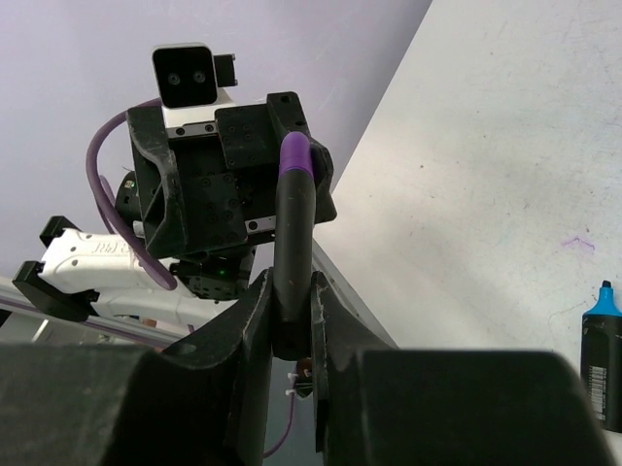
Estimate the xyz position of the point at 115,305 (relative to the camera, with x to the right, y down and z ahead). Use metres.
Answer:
(-0.252, 0.086, 0.486)

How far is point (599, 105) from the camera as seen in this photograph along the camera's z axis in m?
0.337

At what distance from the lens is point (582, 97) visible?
0.355 m

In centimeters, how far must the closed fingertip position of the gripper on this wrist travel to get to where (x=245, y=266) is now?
24.0

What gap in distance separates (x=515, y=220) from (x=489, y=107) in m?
0.175

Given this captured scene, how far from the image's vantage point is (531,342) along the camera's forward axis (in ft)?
1.023

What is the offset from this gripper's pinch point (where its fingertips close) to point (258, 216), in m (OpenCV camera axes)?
(-0.030, -0.031, 0.109)

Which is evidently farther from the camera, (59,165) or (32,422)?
(59,165)

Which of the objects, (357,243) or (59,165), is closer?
(357,243)

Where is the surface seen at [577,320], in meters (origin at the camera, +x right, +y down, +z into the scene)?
(0.203, 0.063, 0.287)

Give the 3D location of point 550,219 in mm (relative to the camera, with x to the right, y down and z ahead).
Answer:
(214, -17, 338)

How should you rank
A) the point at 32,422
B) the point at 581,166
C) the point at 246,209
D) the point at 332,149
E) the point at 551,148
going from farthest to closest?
the point at 332,149
the point at 551,148
the point at 581,166
the point at 246,209
the point at 32,422

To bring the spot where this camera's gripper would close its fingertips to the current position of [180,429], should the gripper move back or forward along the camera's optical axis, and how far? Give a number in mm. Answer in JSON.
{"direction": "back", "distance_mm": 103}

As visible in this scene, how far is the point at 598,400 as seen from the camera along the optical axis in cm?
24.6

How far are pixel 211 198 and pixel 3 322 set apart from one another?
0.783 m

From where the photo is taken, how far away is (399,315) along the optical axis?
46.9 centimetres

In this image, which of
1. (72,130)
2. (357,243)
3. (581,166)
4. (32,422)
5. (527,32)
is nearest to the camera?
(32,422)

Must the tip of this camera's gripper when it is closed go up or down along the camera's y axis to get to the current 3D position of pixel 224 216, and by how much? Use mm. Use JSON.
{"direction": "up", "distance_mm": 30}

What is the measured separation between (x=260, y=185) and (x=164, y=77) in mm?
106

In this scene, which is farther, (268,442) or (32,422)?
(268,442)

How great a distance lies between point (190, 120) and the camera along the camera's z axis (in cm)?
26.6

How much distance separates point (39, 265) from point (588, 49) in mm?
618

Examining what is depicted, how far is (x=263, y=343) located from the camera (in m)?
0.099

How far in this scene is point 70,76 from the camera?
0.653 m

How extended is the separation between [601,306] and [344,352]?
0.274 metres

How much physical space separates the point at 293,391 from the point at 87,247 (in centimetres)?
37.9

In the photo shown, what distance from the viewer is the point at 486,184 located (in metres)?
0.422
